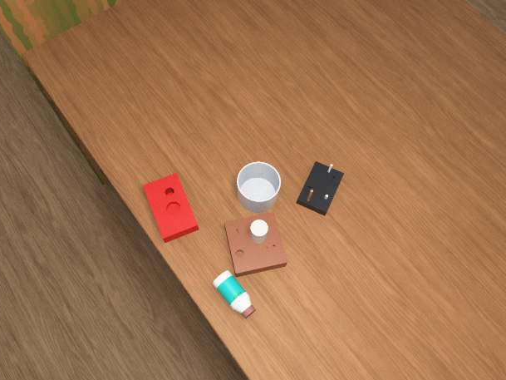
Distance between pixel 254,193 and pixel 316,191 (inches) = 5.9
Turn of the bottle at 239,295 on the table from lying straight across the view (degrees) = 50
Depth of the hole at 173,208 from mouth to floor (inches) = 0.5
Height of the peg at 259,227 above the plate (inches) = 2.1
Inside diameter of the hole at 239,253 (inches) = 0.7
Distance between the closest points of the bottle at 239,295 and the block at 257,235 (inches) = 0.2
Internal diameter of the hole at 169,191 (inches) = 0.9
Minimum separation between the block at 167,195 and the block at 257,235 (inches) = 2.4
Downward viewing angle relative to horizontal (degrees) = 66
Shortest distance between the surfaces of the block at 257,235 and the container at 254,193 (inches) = 0.6
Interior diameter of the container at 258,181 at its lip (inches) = 3.7
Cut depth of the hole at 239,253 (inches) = 0.3
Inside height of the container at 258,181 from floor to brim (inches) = 2.9
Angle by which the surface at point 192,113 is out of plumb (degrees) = 90
